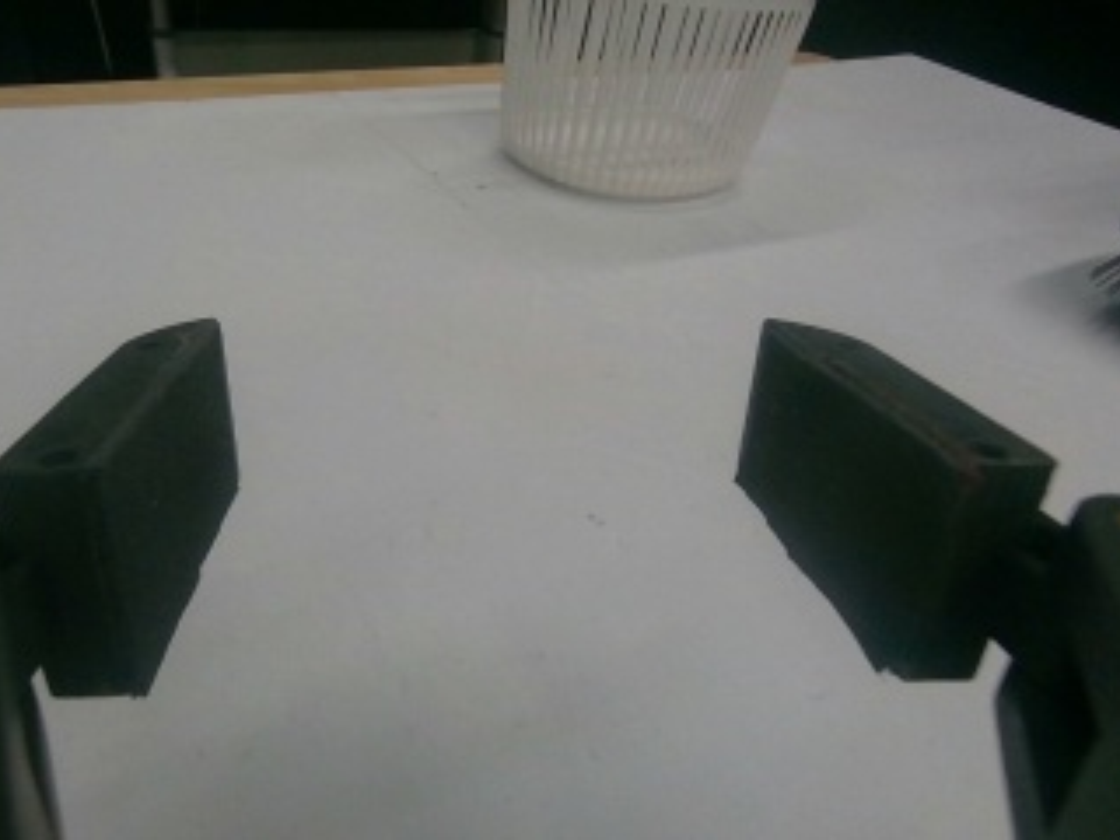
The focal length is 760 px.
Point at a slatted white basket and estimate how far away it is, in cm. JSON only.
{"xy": [638, 78], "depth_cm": 30.7}
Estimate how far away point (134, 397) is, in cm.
8.3
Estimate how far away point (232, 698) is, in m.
0.145
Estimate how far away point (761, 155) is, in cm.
42.6
